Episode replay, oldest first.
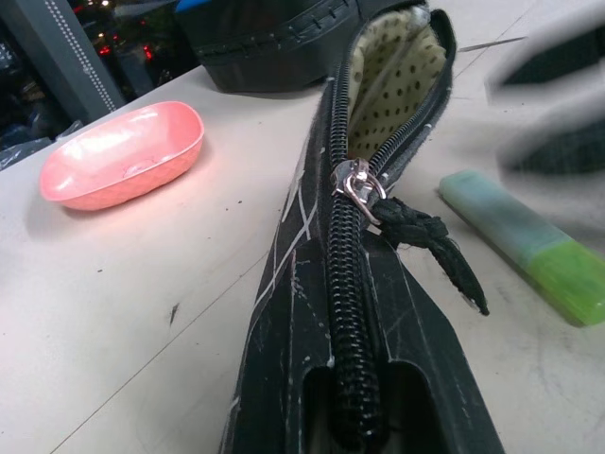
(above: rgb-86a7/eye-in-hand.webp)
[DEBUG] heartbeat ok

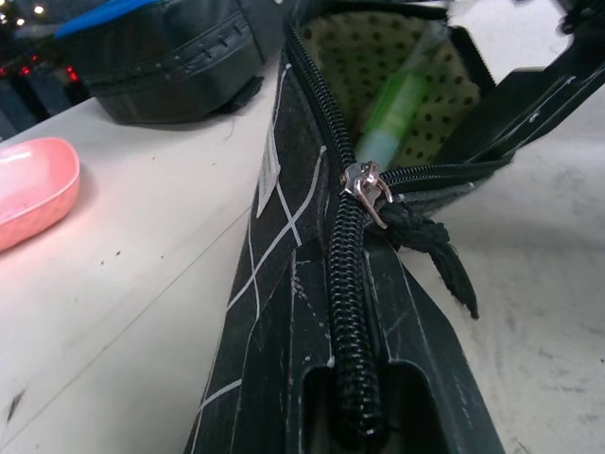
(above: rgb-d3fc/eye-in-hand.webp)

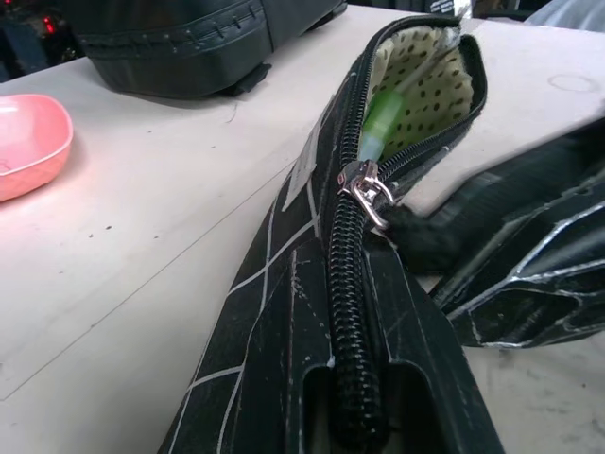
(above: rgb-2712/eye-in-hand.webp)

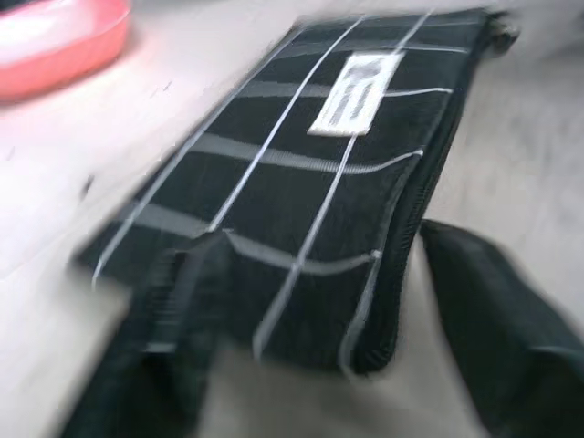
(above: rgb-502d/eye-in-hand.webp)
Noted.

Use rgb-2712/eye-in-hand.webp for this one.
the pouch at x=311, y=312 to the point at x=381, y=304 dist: 1.2 cm.
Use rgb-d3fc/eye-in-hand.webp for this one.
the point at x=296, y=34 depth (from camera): 12.1 cm.
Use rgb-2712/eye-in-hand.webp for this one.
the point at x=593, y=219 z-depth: 7.3 cm.
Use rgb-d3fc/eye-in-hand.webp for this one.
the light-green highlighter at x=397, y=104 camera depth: 15.6 cm.
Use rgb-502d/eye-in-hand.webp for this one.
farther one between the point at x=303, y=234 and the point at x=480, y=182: The point at x=480, y=182.
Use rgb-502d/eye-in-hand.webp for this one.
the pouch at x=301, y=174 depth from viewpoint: 12.6 cm.
